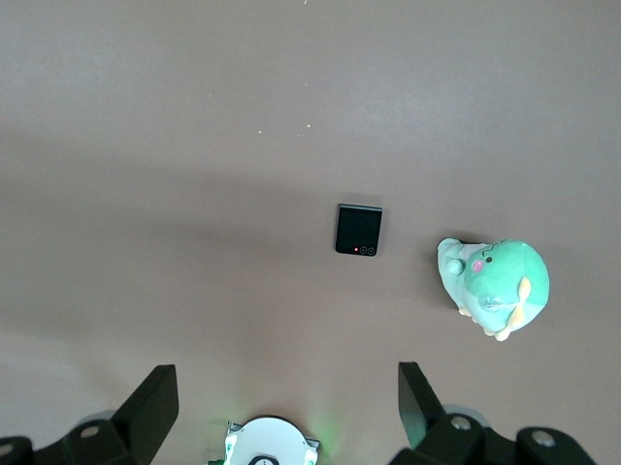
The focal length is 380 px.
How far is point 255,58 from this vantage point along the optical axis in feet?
1.93

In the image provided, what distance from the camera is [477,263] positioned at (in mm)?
497

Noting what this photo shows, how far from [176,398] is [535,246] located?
0.64 meters

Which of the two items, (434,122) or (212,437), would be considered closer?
(434,122)

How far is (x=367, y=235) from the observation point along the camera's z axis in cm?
63.5

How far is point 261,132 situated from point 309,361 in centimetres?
42.7

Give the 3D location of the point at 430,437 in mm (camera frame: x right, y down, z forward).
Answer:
(32, 55, 100)

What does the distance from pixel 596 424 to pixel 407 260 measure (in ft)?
1.56

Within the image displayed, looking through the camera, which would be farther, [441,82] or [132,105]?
[132,105]

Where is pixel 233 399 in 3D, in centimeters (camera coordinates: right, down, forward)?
(-15.9, 33.1, 74.5)

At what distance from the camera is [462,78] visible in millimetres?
568

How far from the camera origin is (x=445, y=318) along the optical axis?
665mm

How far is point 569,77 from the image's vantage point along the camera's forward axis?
1.819ft

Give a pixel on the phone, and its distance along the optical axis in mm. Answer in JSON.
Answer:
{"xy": [358, 230], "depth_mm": 635}

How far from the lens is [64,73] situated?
0.62 metres

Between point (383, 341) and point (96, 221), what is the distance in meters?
0.57

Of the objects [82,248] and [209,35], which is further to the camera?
[82,248]

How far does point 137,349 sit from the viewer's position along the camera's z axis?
2.417 ft

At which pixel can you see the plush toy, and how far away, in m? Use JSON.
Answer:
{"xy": [495, 286], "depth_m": 0.470}
